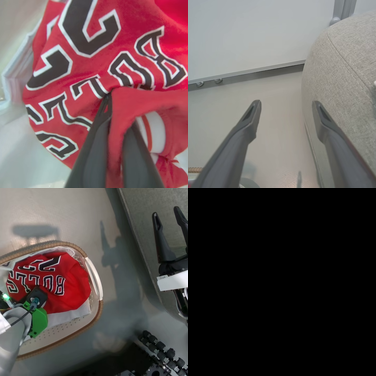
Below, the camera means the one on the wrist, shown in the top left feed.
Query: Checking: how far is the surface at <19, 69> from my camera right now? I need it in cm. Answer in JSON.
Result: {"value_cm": 10.5}
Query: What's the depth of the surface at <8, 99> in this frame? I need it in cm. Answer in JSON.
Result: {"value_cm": 10.6}
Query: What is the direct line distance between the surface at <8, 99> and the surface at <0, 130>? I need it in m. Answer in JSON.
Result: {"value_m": 0.029}
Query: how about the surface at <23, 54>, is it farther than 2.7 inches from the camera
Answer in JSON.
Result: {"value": true}
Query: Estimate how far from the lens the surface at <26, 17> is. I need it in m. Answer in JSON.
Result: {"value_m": 0.091}
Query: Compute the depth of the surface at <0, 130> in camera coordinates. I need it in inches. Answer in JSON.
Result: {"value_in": 4.5}
